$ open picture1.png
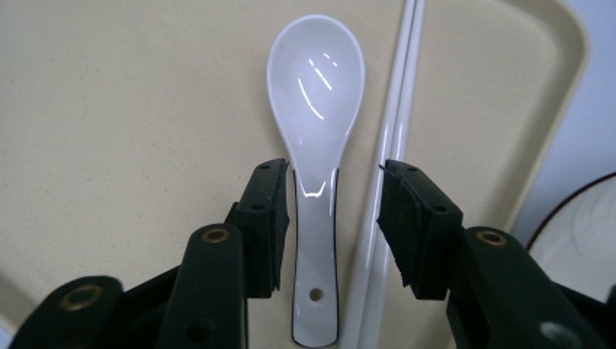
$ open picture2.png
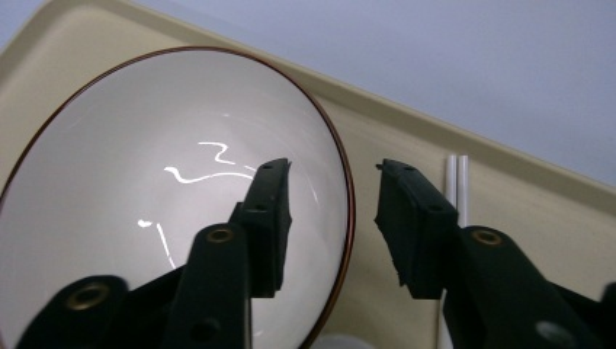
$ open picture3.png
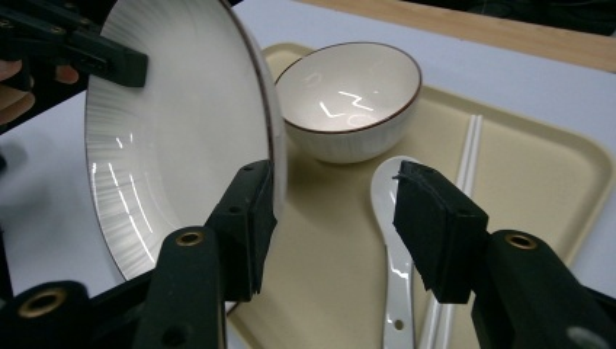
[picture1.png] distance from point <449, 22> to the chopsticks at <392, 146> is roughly 3.5 in
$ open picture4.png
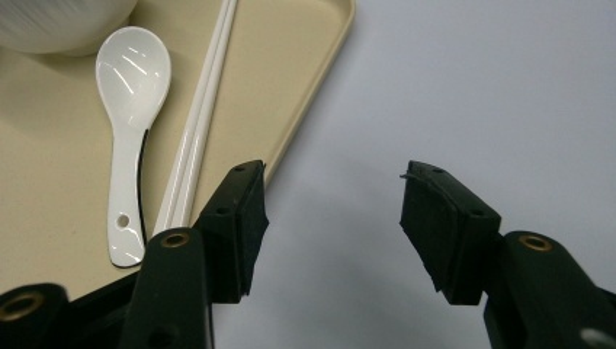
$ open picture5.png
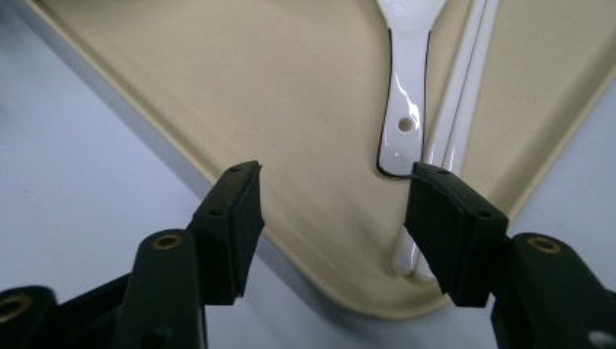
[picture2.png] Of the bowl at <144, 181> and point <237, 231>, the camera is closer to point <237, 231>.
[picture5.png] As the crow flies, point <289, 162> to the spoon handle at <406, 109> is 2.7 in.
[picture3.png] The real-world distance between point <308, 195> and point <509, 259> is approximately 9.6 in.
